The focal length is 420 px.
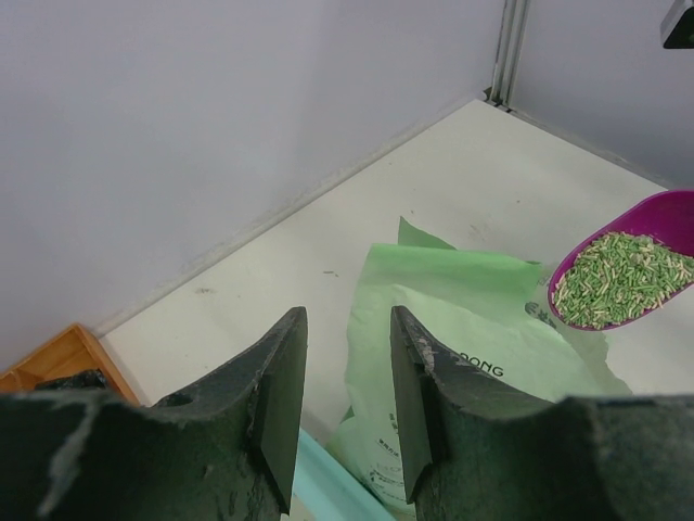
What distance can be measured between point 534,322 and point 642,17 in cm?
62.2

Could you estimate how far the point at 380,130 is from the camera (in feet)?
2.449

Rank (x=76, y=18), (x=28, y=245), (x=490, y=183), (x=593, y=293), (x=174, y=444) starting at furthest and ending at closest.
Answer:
(x=490, y=183), (x=28, y=245), (x=76, y=18), (x=593, y=293), (x=174, y=444)

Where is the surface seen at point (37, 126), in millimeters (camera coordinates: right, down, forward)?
(-314, -132, 415)

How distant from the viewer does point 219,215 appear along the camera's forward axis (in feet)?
2.054

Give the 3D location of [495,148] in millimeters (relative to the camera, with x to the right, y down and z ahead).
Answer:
(257, -203, 767)

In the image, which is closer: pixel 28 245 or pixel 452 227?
pixel 28 245

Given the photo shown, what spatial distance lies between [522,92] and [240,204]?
61.6 cm

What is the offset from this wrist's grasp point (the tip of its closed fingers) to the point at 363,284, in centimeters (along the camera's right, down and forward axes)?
(0.9, -0.3, 12.4)

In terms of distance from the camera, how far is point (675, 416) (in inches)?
1.28

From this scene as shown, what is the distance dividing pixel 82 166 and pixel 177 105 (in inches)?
4.89

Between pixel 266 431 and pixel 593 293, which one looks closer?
pixel 266 431

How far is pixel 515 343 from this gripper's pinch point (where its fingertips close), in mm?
169

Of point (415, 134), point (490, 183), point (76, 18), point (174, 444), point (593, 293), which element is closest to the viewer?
point (174, 444)

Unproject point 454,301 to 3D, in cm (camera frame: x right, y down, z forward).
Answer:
(6.5, 2.7, 27.3)

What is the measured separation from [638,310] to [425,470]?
23.9 cm

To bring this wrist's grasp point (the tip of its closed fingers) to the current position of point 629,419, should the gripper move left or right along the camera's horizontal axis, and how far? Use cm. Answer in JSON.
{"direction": "right", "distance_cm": 2.4}

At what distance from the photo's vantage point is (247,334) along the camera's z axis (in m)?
0.583

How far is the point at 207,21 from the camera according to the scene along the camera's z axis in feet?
1.509

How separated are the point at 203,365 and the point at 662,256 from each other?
0.516m

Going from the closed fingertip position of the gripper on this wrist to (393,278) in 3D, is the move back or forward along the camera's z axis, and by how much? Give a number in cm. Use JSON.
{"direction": "forward", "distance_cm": 11.7}

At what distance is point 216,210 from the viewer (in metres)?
0.616

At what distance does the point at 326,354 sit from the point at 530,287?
1.143 feet

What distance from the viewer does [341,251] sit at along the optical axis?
0.656m

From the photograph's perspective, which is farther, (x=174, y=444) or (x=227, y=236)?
(x=227, y=236)

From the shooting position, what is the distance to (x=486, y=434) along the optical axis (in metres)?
0.043

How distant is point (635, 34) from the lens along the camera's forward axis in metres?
0.643
